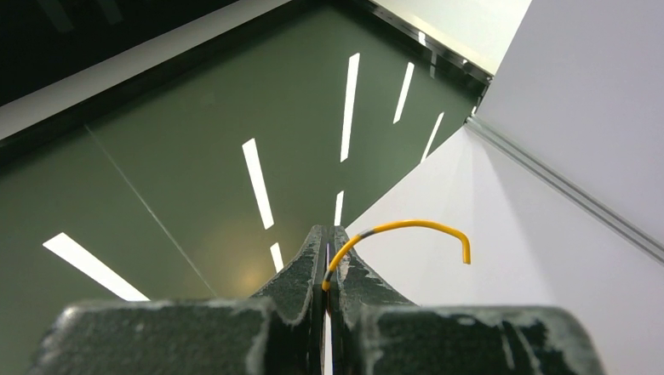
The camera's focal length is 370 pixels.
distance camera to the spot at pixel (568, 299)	79.0 cm
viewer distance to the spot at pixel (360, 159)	113.8 cm
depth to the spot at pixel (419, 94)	130.7 cm
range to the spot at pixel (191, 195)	101.5 cm
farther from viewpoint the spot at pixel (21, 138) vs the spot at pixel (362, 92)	the spot at pixel (362, 92)
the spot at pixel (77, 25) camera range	104.6 cm
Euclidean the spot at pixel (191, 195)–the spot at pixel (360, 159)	50.2 cm
